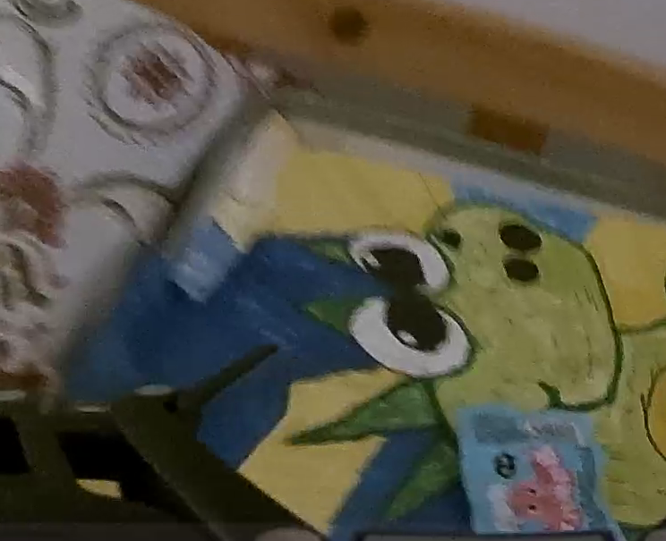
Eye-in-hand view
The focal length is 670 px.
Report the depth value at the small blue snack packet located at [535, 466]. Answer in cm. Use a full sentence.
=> In camera coordinates, the small blue snack packet located at [535, 466] has a depth of 25 centimeters.
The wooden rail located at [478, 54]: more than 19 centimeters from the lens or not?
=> yes
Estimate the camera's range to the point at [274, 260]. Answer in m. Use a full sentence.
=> In camera coordinates, the point at [274, 260] has a depth of 0.32 meters.
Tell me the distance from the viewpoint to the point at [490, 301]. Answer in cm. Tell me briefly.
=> The depth of the point at [490, 301] is 33 centimeters.
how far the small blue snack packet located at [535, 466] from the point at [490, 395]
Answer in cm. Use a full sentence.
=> A string stretched from the small blue snack packet located at [535, 466] to the point at [490, 395] would measure 5 centimeters.
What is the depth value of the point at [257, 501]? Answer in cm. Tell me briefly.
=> The point at [257, 501] sits 8 centimeters from the camera.
